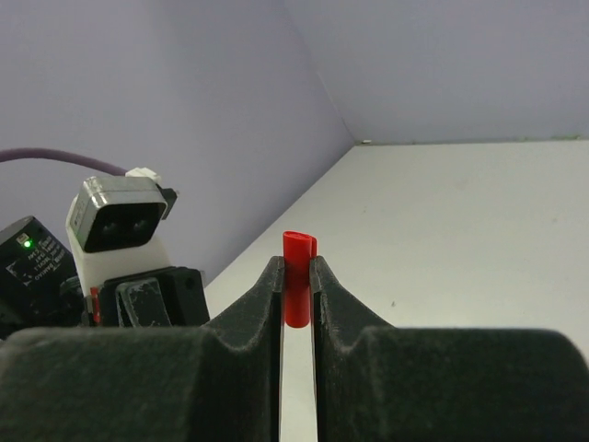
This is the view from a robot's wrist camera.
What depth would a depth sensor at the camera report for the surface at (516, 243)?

Approximately 45.0 centimetres.

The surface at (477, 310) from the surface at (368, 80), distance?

Approximately 57.5 centimetres.

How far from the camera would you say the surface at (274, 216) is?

Approximately 88.6 centimetres.

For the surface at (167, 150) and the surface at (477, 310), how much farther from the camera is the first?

Approximately 31.7 centimetres.

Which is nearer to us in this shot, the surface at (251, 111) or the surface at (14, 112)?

The surface at (14, 112).

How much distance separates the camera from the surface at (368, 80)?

Approximately 79.9 centimetres.

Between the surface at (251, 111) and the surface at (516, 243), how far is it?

Approximately 59.2 centimetres.

